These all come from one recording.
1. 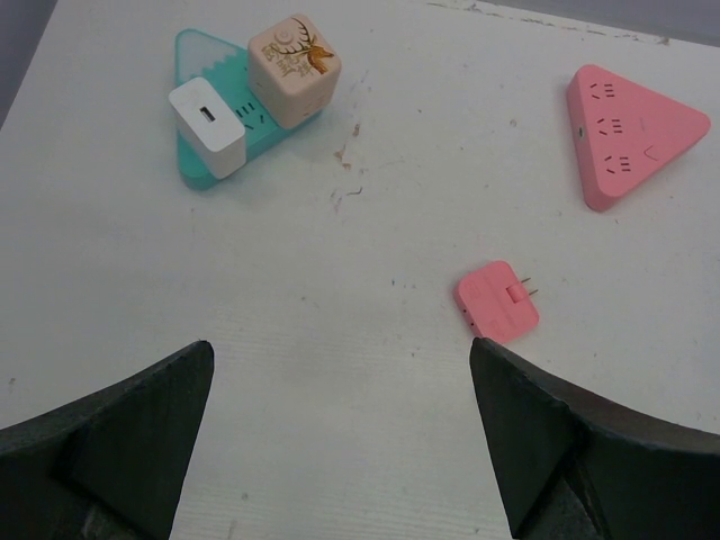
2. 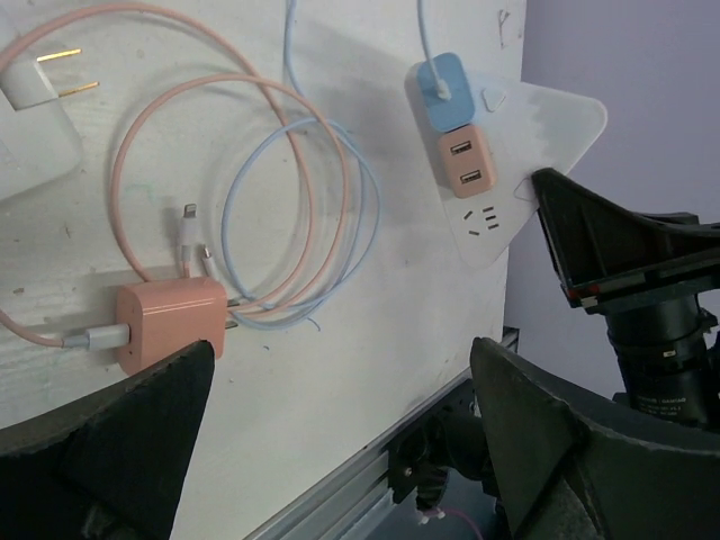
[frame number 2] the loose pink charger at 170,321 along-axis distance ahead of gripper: 3 cm
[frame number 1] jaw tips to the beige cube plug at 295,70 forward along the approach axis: 25 cm
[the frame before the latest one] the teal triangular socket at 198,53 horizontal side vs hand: Left
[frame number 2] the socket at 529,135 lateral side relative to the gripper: Right
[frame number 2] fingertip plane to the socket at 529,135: 17 cm
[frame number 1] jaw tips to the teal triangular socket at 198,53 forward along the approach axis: 31 cm
